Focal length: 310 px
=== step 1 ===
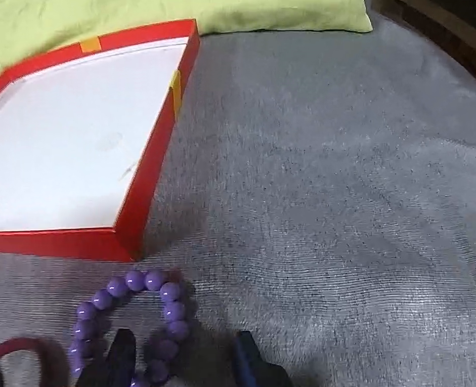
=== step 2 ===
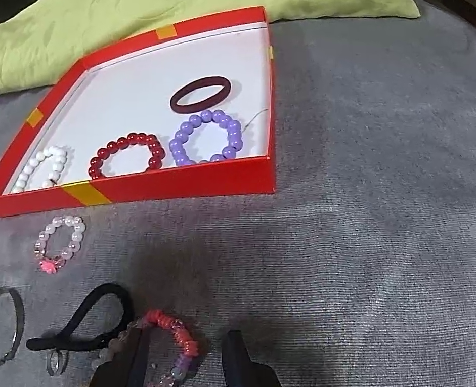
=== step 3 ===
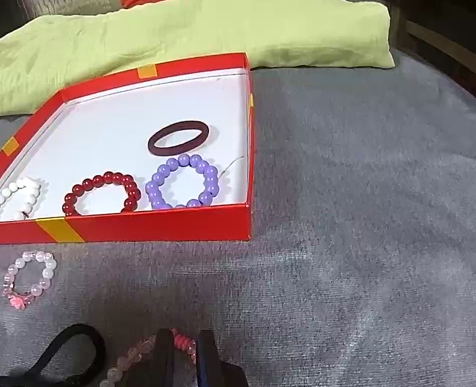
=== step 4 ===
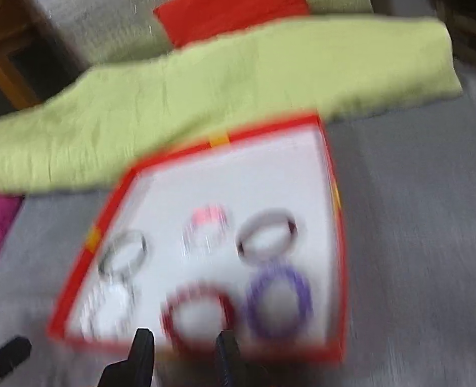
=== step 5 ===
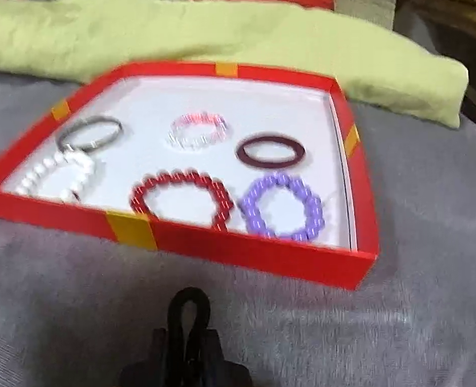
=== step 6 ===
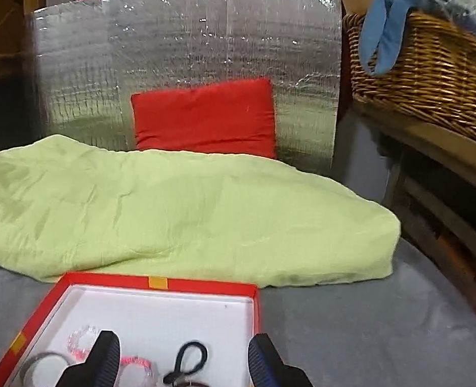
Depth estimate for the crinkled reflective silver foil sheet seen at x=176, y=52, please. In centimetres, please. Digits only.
84.5
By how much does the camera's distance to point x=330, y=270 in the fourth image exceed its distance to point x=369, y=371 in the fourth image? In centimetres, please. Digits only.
6.2
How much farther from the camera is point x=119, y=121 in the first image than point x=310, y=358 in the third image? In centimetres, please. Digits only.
8.6
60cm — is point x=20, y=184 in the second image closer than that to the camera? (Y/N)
Y
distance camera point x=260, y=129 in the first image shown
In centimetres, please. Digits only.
20.9
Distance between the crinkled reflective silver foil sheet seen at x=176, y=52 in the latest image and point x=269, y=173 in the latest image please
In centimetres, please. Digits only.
50.7
